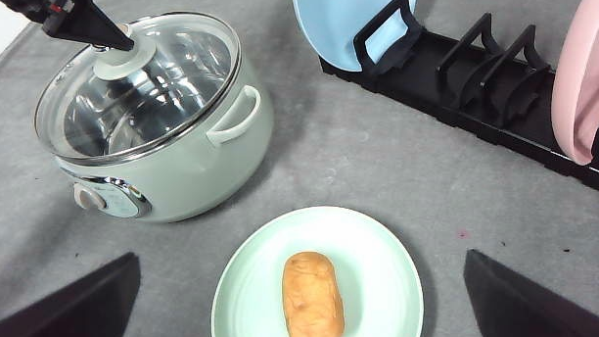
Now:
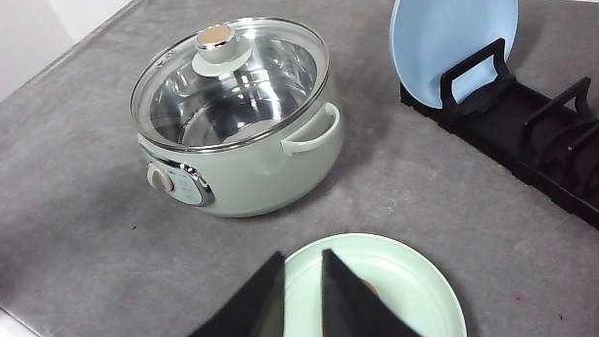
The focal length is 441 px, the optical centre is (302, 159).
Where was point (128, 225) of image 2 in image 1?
[71, 254]
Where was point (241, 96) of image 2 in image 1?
[161, 97]
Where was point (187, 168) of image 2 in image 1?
[114, 180]
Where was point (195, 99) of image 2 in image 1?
[113, 111]
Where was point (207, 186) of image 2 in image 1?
[141, 196]
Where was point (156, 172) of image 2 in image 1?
[83, 192]
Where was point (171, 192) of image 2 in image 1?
[105, 209]
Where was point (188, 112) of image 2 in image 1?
[108, 125]
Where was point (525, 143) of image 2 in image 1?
[442, 88]
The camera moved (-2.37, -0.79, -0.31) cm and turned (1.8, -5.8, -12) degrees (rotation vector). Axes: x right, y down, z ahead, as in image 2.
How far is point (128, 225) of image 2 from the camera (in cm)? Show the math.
In image 1: (71, 254)
Lens distortion: small
Without the rotation = (71, 254) rotated by (-1.8, 5.8, 12) degrees = (109, 220)
Disparity in x = 109 - 128 = -19 px
Pixels from centre = 109 - 302 = -193 px
Depth = (focal length * move right - pixels from centre * move ahead) / disparity = (441 * (-2.37) - (-193) * (-0.31)) / (-19) = (-1045.17 - 59.83) / (-19) = -1105 / (-19) = 58.2 cm
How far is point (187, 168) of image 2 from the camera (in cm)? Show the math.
In image 1: (114, 180)
Lens distortion: small
Without the rotation = (114, 180) rotated by (-1.8, 5.8, 12) degrees = (163, 159)
Disparity in x = 163 - 187 = -24 px
Pixels from centre = 163 - 302 = -139 px
Depth = (focal length * move right - pixels from centre * move ahead) / disparity = (441 * (-2.37) - (-139) * (-0.31)) / (-24) = (-1045.17 - 43.09) / (-24) = -1088.26 / (-24) = 45.3 cm
